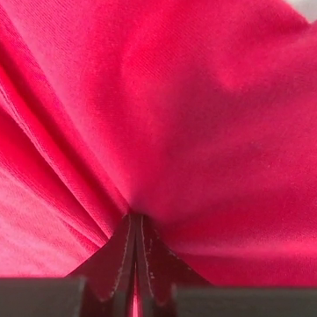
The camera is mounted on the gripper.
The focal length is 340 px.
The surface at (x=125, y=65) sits 4.5 inches from the camera.
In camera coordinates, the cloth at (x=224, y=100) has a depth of 4.3 inches.
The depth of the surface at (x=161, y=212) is 5.2 inches.
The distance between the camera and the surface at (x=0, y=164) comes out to 5.8 inches.
